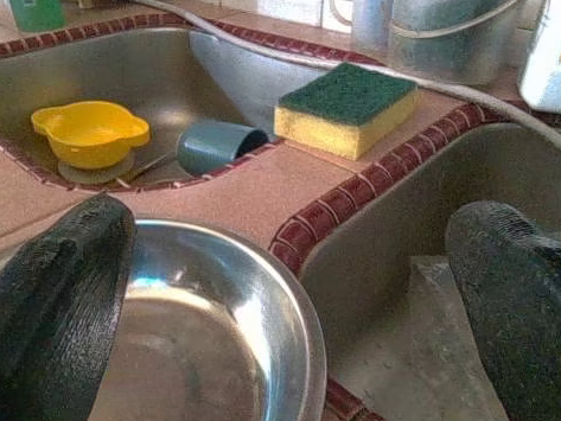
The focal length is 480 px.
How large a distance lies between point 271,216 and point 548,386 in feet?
0.634

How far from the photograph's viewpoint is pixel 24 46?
1.811 ft

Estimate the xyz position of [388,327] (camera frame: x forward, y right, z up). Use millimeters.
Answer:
(365, 80, -87)

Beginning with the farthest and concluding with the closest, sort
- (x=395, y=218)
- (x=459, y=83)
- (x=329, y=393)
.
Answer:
(x=459, y=83) > (x=395, y=218) > (x=329, y=393)

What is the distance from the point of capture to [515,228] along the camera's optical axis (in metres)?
0.086

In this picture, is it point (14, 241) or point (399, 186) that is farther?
point (399, 186)

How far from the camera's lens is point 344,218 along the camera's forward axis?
277 millimetres

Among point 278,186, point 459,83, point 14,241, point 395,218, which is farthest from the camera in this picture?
point 459,83

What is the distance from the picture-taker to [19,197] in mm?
273

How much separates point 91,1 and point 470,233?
721mm

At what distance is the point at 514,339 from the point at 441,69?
13.89 inches

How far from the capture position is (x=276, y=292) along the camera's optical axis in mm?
179

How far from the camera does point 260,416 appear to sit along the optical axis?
16.3 centimetres

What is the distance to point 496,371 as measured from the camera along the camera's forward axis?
85mm

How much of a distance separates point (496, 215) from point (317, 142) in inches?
9.26

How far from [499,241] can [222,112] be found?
1.953 feet

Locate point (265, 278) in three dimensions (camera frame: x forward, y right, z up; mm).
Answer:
(185, -6, -26)

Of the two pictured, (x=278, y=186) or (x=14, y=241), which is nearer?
(x=14, y=241)

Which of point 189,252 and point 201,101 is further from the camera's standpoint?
point 201,101

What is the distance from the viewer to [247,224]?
25.3 cm

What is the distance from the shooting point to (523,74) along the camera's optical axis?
0.382m

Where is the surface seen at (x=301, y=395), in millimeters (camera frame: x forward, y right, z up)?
(141, 6, -54)

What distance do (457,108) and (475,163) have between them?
4.7cm
